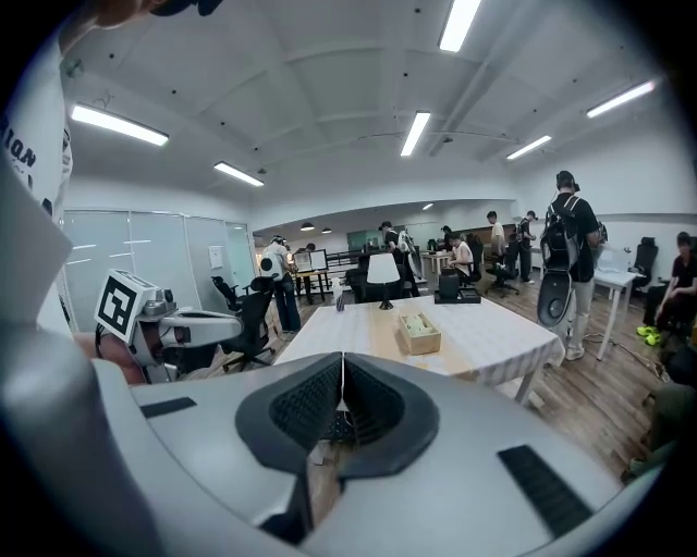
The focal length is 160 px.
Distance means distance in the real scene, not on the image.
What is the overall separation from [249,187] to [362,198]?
332.4 centimetres

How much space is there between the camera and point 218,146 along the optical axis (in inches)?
86.80

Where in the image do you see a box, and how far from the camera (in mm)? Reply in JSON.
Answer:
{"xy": [416, 333], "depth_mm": 588}

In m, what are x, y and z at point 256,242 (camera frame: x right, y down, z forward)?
(-2.987, -1.075, 5.035)

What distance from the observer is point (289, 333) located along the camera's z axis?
2494 mm

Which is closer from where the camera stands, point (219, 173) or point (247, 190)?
point (219, 173)

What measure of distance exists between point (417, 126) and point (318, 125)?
6.322ft

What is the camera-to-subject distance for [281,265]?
86.21 inches

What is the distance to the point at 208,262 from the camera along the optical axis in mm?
2892

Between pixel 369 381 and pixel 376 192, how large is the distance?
4368 mm

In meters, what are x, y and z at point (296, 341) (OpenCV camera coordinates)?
(-0.258, 0.348, 0.804)

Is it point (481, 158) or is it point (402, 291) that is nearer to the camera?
point (402, 291)

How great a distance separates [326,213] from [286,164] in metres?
1.766

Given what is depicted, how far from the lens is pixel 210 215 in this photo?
2951 mm

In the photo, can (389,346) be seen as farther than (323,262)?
No

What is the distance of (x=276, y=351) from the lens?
198.1cm

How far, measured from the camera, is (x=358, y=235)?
18.174 feet

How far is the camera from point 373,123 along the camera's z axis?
2.603 metres
